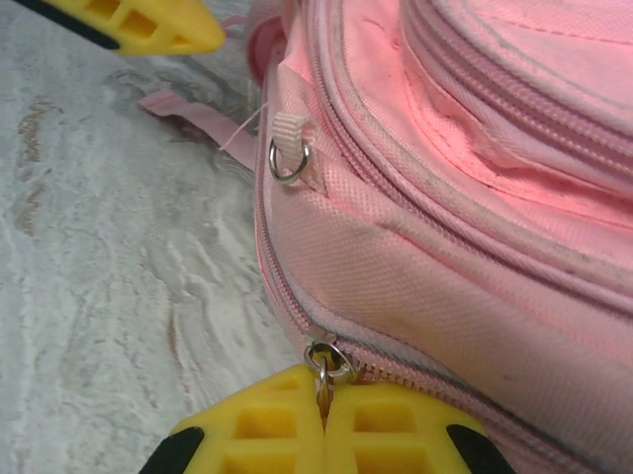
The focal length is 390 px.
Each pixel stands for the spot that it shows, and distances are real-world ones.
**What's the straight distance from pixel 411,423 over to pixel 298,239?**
4.2 centimeters.

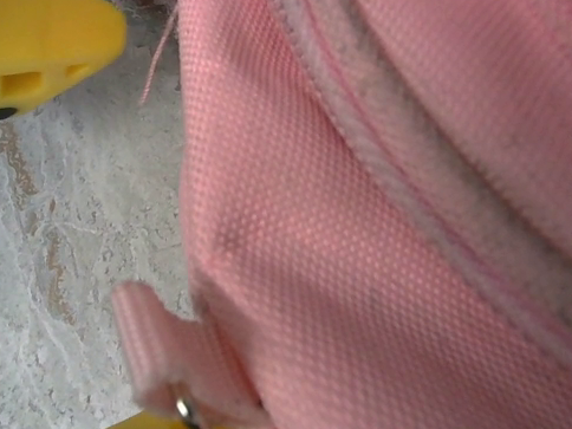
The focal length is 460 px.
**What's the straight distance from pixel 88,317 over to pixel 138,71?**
9.4 centimeters.

